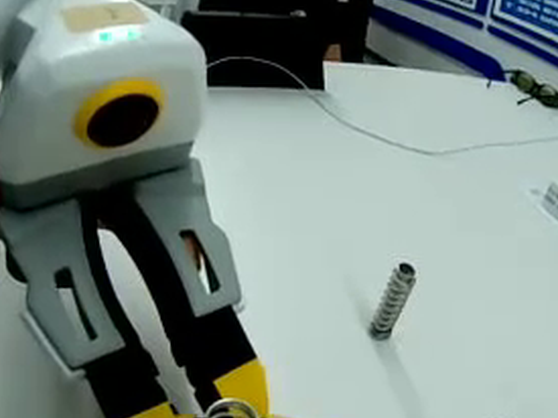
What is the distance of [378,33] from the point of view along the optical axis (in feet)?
12.728

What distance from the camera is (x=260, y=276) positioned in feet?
1.003

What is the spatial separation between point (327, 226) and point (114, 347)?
10.08 inches

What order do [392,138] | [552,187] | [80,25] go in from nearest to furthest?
[80,25], [552,187], [392,138]

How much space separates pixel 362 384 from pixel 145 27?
22.1 cm

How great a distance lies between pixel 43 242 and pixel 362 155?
0.404 meters

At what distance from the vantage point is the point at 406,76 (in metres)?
0.822

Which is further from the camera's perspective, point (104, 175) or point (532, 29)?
point (532, 29)

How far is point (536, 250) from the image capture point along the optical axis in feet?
1.241

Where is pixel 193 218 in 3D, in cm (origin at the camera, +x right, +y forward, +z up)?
(-3.3, 16.3, -0.4)

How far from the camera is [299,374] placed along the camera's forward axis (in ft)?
0.791

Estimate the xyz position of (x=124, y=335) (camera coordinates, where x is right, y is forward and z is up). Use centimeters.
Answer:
(-5.3, 13.7, -4.4)

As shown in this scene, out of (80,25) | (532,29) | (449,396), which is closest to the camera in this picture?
(80,25)

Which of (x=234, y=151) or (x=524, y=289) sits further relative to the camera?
(x=234, y=151)

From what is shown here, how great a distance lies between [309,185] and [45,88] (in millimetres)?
331

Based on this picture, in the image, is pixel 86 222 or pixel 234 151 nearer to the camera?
pixel 86 222

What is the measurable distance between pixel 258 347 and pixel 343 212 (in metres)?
0.173

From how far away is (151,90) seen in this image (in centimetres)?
12.0

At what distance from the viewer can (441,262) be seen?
0.345 metres

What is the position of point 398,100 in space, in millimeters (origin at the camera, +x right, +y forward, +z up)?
(202, 679, 180)

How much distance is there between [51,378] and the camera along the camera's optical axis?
0.683 feet

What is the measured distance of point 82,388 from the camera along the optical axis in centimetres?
20.8

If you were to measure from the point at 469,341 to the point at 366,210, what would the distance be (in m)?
0.162
